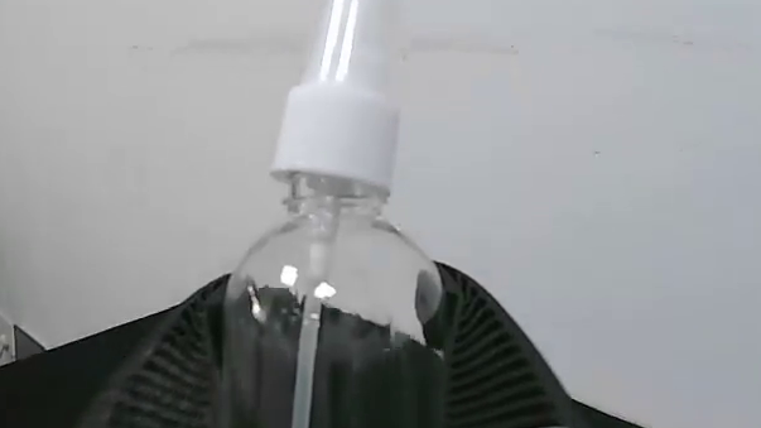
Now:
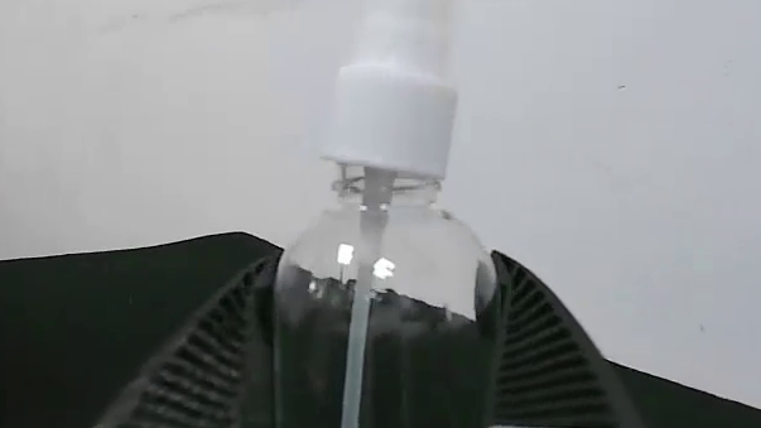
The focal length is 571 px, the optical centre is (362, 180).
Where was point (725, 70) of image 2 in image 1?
[695, 151]
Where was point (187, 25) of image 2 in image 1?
[207, 92]
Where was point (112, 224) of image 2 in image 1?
[166, 265]
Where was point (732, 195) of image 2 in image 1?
[706, 264]
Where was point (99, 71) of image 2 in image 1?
[134, 130]
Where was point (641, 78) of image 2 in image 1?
[620, 155]
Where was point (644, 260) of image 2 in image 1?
[632, 318]
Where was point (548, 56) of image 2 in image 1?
[535, 131]
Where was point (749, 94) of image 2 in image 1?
[717, 174]
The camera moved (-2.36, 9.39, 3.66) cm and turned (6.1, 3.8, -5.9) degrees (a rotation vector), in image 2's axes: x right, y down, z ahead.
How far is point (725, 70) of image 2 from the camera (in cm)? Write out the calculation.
Match in image 1: (695, 151)
Lens distortion: small
Without the rotation = (695, 151) rotated by (-6.1, -3.8, 5.9) degrees = (645, 243)
Parallax in y = 243 - 70 = 173 px
Pixels from centre = 243 - 180 = 63 px
Depth = (focal length * move down - pixels from centre * move ahead) / parallax = (571 * 9.39 - 63 * 3.66) / 173 = (5361.69 - 230.58) / 173 = 5131.11 / 173 = 29.7 cm
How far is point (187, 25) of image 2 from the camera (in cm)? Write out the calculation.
Match in image 1: (207, 92)
Lens distortion: small
Without the rotation = (207, 92) rotated by (-6.1, -3.8, 5.9) degrees = (175, 135)
Parallax in y = 135 - 25 = 110 px
Pixels from centre = 135 - 180 = -45 px
Depth = (focal length * move down - pixels from centre * move ahead) / parallax = (571 * 9.39 - (-45) * 3.66) / 110 = (5361.69 - (-164.7)) / 110 = 5526.39 / 110 = 50.2 cm
